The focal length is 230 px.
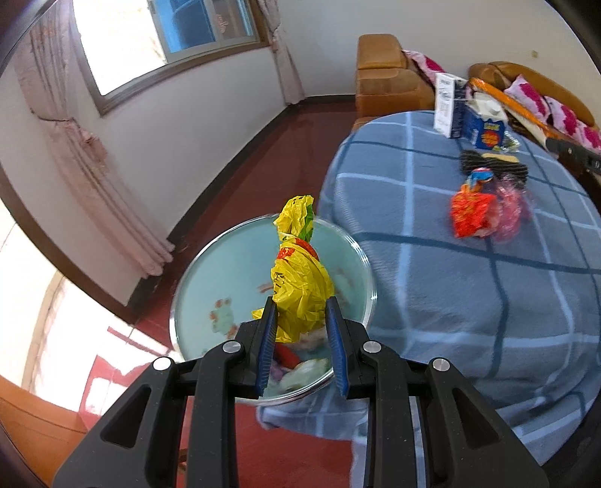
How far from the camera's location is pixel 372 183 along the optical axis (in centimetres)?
28.5

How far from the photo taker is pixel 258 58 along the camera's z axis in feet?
5.105

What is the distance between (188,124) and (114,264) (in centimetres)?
88.0

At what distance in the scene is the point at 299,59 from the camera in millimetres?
1871

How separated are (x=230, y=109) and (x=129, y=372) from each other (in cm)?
177.0

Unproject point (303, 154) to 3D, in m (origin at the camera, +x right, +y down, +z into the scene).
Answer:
(0.020, -0.687, 1.641)

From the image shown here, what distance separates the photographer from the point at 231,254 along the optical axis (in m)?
0.305

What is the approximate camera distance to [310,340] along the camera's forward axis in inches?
13.91

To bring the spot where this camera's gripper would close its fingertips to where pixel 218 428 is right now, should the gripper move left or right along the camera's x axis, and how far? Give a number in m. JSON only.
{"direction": "left", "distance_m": 0.020}

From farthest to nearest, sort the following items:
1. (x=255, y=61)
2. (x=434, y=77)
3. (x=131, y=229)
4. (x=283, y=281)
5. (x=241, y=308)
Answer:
(x=255, y=61)
(x=434, y=77)
(x=131, y=229)
(x=241, y=308)
(x=283, y=281)

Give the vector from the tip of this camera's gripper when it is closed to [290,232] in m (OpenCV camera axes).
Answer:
(-0.007, -0.045, 0.028)

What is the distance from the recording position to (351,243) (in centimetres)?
23.9

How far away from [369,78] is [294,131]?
44.92 inches

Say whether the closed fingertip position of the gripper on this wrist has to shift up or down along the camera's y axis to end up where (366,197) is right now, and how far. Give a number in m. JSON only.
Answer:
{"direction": "up", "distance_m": 0.094}

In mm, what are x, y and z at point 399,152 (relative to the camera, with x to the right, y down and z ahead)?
(160, -152, 330)

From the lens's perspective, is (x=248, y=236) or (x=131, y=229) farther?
(x=131, y=229)

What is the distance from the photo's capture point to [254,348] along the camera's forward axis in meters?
0.080

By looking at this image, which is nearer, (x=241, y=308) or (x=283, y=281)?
(x=283, y=281)

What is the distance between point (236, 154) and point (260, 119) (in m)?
0.498

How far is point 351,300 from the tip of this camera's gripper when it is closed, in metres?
0.182

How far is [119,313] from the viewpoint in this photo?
82.9 cm

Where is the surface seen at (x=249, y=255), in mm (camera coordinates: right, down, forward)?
(-73, 12, 322)

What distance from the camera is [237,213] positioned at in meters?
1.322

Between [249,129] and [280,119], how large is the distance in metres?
0.562

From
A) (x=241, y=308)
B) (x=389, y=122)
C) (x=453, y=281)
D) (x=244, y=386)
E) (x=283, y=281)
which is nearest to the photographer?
(x=244, y=386)

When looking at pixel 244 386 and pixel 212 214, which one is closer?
pixel 244 386

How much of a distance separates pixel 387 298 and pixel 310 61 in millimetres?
2623
